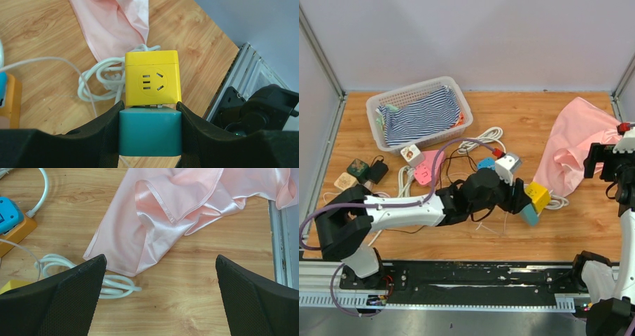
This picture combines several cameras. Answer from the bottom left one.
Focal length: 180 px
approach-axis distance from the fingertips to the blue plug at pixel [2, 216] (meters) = 0.153
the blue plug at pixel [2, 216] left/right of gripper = left
